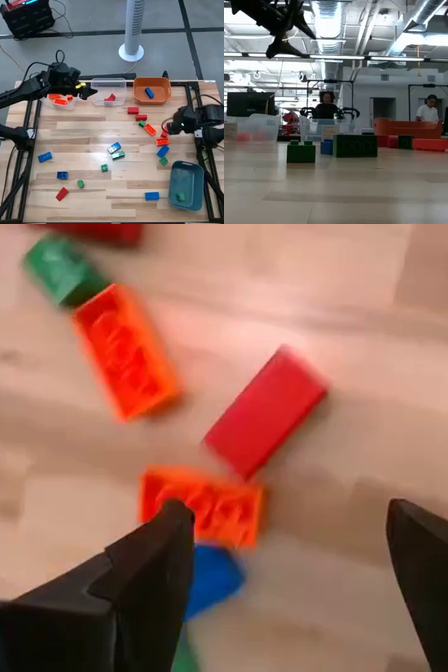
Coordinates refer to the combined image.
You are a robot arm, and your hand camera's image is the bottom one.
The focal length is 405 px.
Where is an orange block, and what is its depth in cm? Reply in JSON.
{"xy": [204, 507], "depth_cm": 20.9}
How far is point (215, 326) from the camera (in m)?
0.22
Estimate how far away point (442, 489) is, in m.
0.20
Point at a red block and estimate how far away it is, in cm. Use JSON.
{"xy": [266, 410], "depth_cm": 18.9}
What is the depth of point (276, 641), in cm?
22.7
